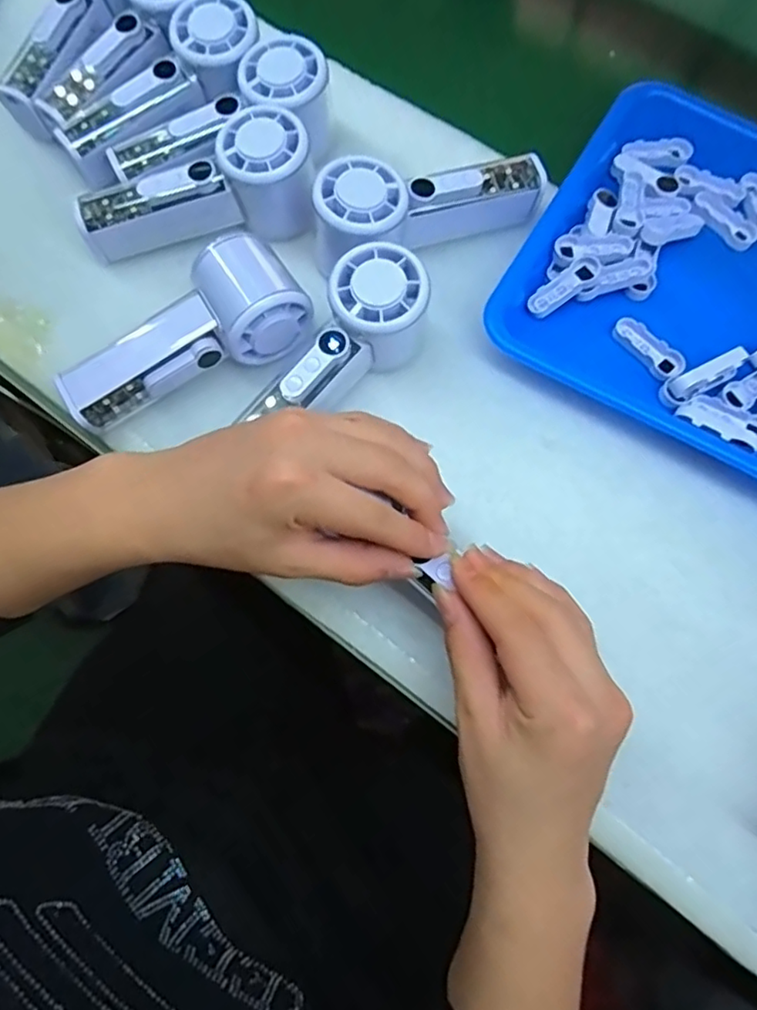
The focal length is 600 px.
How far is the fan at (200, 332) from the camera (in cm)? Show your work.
Edge pixels: (89, 429), (281, 262)
Actual size ≈ 15.6 cm
Size in pixels = √((281 - 89)² + (429 - 262)²) = 254 px
Depth = focal length · actual size / size in pixels = 600 · 15.6 / 254 = 36.9 cm
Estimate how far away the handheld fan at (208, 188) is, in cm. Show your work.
Edge pixels: (76, 200), (313, 169)
Actual size ≈ 15.5 cm
Size in pixels = √((313 - 76)² + (200 - 169)²) = 239 px
Depth = focal length · actual size / size in pixels = 600 · 15.5 / 239 = 38.9 cm
